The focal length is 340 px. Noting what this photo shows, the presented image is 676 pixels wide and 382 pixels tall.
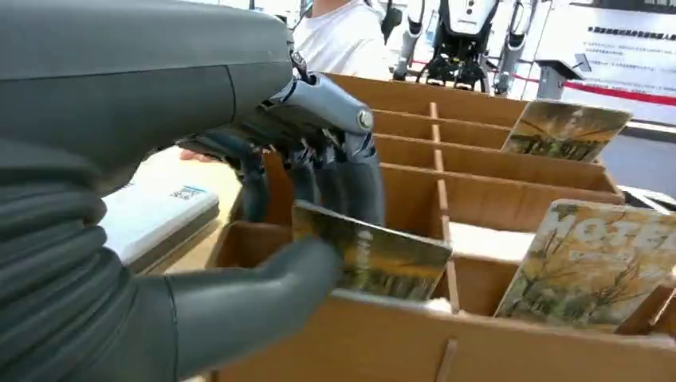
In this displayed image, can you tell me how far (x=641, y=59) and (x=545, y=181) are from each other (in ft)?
15.847

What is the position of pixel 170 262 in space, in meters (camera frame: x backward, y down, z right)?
(-0.234, 0.048, -0.119)

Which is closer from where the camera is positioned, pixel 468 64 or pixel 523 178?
pixel 523 178

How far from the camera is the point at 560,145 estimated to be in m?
0.183

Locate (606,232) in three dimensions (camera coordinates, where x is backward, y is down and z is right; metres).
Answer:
(-0.117, 0.014, 0.091)

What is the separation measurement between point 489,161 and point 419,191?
4.6cm

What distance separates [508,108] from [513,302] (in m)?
0.136

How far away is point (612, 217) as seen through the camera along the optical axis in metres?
0.114

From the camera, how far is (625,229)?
0.115 meters

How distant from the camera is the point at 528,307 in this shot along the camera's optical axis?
142mm

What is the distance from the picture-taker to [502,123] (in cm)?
22.5

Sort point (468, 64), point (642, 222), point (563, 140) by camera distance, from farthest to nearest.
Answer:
point (468, 64) → point (563, 140) → point (642, 222)

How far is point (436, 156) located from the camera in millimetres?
195

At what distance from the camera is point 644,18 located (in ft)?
11.742

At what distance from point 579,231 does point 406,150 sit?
103mm

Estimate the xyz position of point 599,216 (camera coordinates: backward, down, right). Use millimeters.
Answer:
(-114, 8, 86)

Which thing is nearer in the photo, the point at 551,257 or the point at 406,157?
the point at 551,257

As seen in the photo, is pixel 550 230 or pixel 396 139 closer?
pixel 550 230

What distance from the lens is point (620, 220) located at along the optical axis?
0.374 feet

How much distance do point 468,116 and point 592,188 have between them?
84 mm

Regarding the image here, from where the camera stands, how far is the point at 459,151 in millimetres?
197

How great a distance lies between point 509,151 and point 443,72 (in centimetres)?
187.8

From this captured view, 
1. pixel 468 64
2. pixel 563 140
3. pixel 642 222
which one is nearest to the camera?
pixel 642 222
